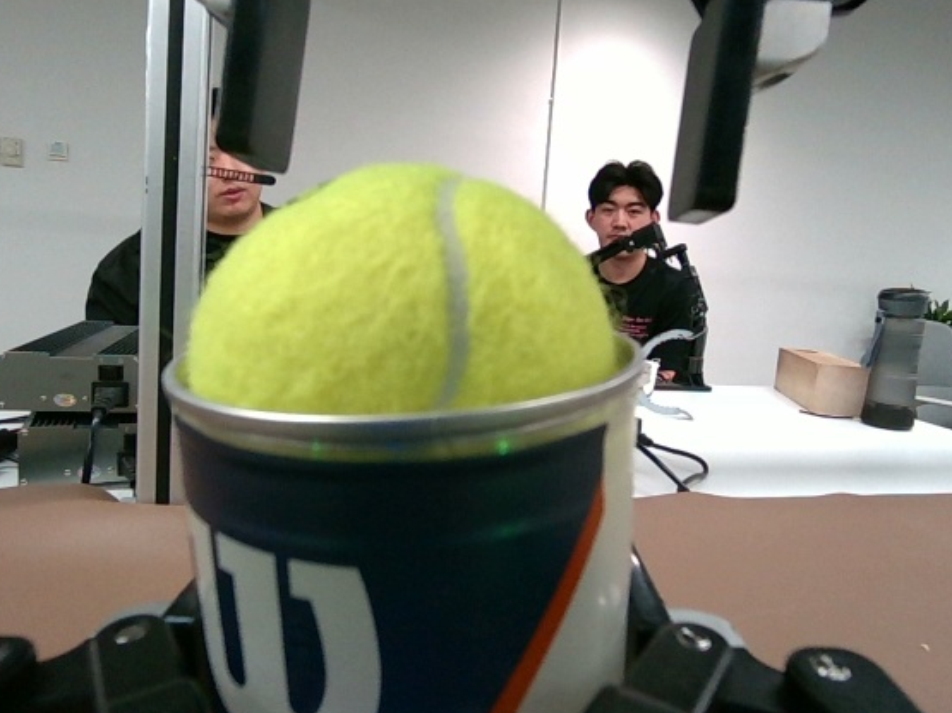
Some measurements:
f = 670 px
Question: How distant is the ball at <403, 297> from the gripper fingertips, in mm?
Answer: 106 mm

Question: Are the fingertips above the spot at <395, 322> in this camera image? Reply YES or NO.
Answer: NO

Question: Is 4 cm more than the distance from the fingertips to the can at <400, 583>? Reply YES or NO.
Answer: NO

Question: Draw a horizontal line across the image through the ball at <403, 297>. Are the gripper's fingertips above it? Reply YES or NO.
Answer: NO

